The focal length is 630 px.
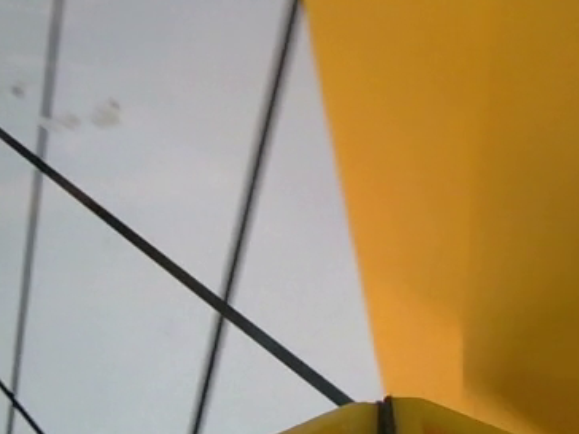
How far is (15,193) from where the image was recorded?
9.51 inches

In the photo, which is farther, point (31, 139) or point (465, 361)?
point (31, 139)

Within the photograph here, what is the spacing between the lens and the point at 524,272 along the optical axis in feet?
0.35

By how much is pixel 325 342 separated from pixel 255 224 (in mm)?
33

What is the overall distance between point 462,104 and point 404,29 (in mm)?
19

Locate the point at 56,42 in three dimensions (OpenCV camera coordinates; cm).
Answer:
(-7.3, -5.6, 20.9)

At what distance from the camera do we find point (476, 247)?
4.47 inches

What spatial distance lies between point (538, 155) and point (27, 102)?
0.18 metres

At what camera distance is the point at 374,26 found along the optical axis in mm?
124

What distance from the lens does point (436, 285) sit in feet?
0.40

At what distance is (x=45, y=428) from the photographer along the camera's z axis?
247 millimetres

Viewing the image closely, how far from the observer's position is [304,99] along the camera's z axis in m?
0.14

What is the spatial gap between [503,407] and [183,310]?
9.6cm

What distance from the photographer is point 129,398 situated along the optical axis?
20.4 centimetres

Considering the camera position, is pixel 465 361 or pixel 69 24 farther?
pixel 69 24

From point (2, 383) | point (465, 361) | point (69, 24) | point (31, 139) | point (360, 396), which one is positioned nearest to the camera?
point (465, 361)

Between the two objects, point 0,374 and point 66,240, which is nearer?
point 66,240

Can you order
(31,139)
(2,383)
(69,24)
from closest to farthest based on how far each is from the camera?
(69,24)
(31,139)
(2,383)

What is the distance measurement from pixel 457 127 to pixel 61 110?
0.14 metres

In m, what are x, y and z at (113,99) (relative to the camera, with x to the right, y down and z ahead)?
(-0.051, -0.034, 0.191)

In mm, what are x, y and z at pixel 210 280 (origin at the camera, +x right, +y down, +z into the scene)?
(-20, 17, 170)

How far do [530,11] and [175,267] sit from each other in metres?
0.12

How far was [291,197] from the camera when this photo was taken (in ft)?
0.48
